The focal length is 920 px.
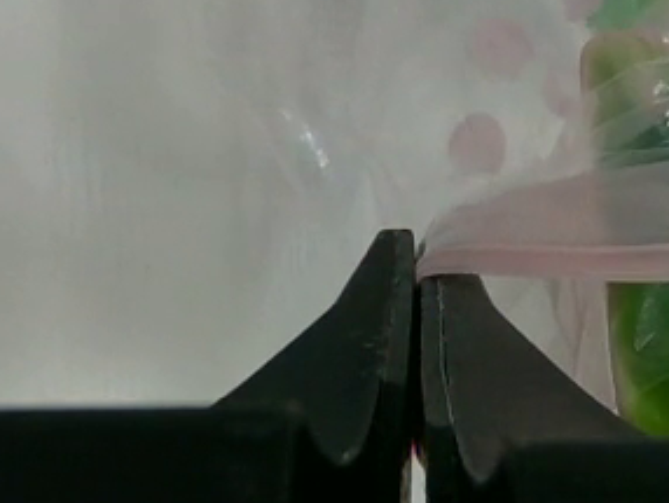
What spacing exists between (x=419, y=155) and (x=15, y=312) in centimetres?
17.1

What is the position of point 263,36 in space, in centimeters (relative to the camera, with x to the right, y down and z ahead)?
(-2.8, -8.6, 36.3)

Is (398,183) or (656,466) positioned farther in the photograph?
(398,183)

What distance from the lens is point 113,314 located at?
1.083ft

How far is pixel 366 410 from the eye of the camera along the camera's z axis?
8.0cm

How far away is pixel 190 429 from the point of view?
0.04 meters

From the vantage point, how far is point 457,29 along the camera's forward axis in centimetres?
38.2

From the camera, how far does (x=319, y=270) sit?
38.3cm

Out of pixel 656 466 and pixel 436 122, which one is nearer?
pixel 656 466

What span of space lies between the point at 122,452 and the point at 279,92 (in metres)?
0.34

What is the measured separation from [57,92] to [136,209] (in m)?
0.05

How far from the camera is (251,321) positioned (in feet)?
1.19

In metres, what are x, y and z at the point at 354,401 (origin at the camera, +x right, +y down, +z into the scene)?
(0.002, 0.013, 0.083)

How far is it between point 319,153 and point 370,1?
69mm

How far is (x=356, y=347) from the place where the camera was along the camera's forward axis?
3.82 inches

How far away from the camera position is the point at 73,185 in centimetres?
32.0

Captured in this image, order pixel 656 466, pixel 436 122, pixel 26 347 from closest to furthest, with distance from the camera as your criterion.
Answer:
pixel 656 466, pixel 26 347, pixel 436 122

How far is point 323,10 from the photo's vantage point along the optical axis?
0.38 metres

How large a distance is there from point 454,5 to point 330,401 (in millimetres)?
325

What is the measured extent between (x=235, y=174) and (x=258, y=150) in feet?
0.05

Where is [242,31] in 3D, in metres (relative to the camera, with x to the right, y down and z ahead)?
(-0.036, -0.087, 0.358)

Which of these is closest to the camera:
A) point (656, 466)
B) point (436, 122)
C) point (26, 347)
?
point (656, 466)
